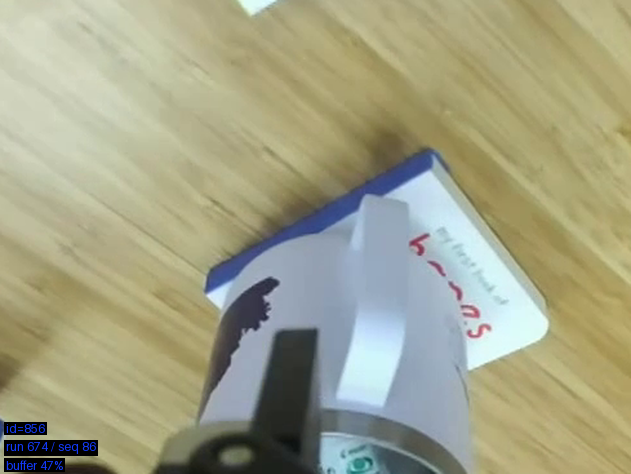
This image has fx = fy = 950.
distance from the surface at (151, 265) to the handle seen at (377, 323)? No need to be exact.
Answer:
0.14 meters.
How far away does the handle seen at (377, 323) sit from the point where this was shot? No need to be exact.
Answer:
0.25 meters.
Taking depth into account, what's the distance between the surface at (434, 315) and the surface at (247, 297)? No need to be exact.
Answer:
0.06 meters.
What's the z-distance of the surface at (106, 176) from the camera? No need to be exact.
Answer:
0.35 meters.
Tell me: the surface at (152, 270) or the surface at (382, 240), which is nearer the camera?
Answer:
The surface at (382, 240).
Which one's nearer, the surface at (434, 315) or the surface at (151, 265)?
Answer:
The surface at (434, 315).
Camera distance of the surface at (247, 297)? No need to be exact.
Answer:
0.32 meters.
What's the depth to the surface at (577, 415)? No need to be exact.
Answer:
0.41 meters.
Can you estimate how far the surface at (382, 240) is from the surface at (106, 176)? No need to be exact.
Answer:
0.11 meters.
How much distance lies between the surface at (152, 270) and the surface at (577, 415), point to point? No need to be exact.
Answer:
0.19 meters.
